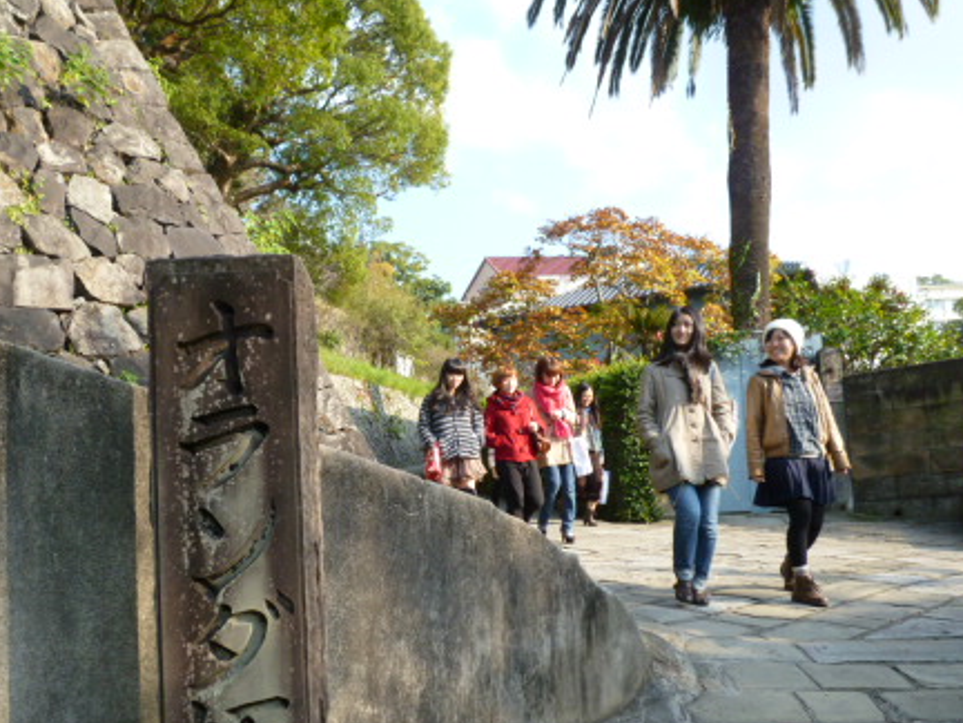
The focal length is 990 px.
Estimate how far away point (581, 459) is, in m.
8.69
